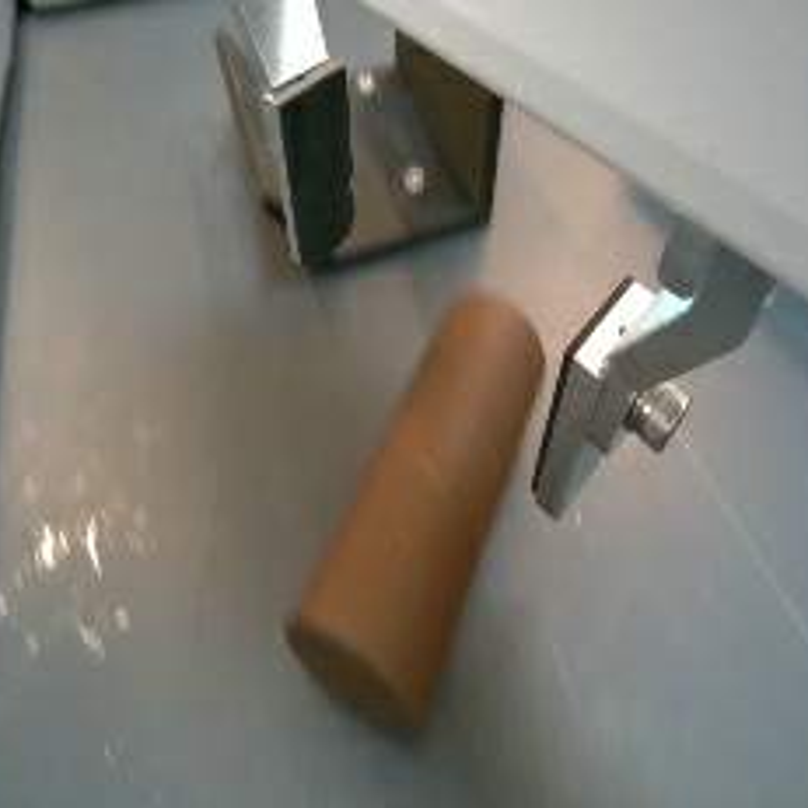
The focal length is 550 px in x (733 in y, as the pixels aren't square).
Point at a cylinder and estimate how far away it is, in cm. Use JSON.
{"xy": [376, 617], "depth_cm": 12.9}
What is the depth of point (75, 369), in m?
0.221
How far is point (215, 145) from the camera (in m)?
0.297
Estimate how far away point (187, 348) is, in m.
0.227
